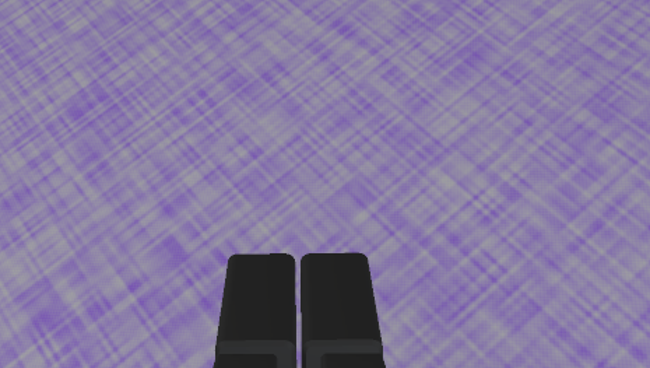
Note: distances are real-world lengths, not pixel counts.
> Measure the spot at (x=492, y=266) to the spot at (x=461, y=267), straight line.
Around 0.5 centimeters
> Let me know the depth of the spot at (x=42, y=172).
Around 15.4 centimeters
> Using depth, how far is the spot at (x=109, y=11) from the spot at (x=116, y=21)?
Around 0.4 centimeters
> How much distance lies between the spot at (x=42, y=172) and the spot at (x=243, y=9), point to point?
Around 5.4 centimeters
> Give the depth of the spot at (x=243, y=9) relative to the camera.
Around 16.8 centimeters
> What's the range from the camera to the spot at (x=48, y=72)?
Around 16.8 centimeters
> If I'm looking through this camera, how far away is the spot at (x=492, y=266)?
Around 13.2 centimeters
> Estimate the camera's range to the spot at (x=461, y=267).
Around 13.3 centimeters
